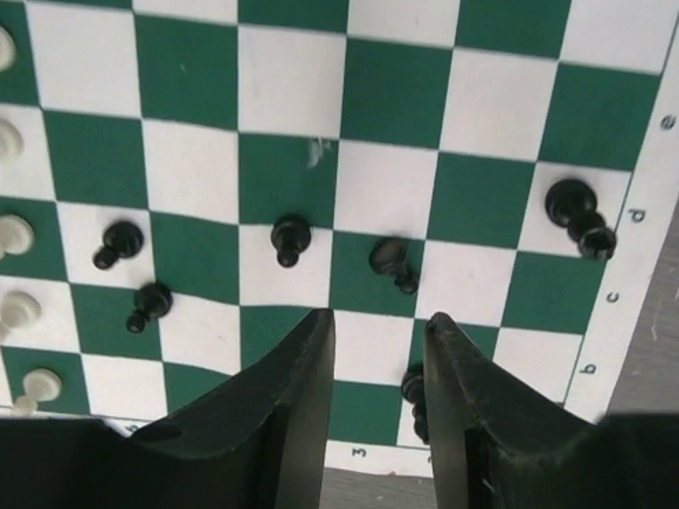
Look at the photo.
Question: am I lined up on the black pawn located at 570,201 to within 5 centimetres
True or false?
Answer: false

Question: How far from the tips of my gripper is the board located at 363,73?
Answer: 10 centimetres

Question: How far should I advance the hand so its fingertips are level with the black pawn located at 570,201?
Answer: 7 centimetres

